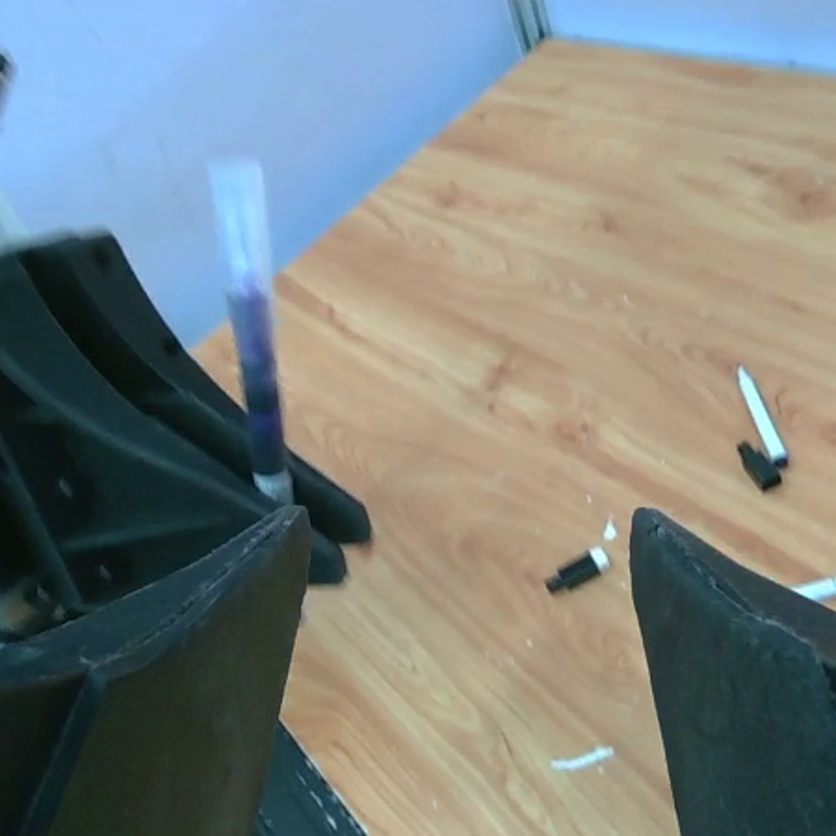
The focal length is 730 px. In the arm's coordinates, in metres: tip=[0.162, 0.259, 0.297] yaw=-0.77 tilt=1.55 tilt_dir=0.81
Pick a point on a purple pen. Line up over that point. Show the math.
Purple pen: at (242, 240)
Going straight down, the gripper lands at: (640, 812)
Error right in the image ≈ -0.039 m
Error up in the image ≈ 0.063 m
Image right, in the arm's axes = (cos(yaw), sin(yaw)) = (cos(-0.77), sin(-0.77)) = (0.718, -0.696)
Image up, in the arm's axes = (-sin(yaw), cos(yaw)) = (0.696, 0.718)
Move = error right · image right + error up · image up = -0.039 · (0.718, -0.696) + 0.063 · (0.696, 0.718) = (0.016, 0.072) m
New position = tip + move = (0.162, 0.259) + (0.016, 0.072) = (0.178, 0.331) m
Distance to move = √(0.016² + 0.072²) = 0.074 m
Lined up before the move (within 0.02 m)? 0.074 ≥ 0.02, so no
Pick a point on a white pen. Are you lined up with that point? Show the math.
White pen: at (762, 417)
Going straight down, the gripper lands at: (640, 812)
Error right in the image ≈ 0.110 m
Error up in the image ≈ 0.220 m
Image right, in the arm's axes = (cos(yaw), sin(yaw)) = (cos(-0.77), sin(-0.77)) = (0.718, -0.696)
Image up, in the arm's axes = (-sin(yaw), cos(yaw)) = (0.696, 0.718)
Move = error right · image right + error up · image up = 0.110 · (0.718, -0.696) + 0.220 · (0.696, 0.718) = (0.232, 0.081) m
New position = tip + move = (0.162, 0.259) + (0.232, 0.081) = (0.394, 0.340) m
Distance to move = √(0.232² + 0.081²) = 0.246 m
Lined up (within 0.02 m)? 0.246 ≥ 0.02, so no
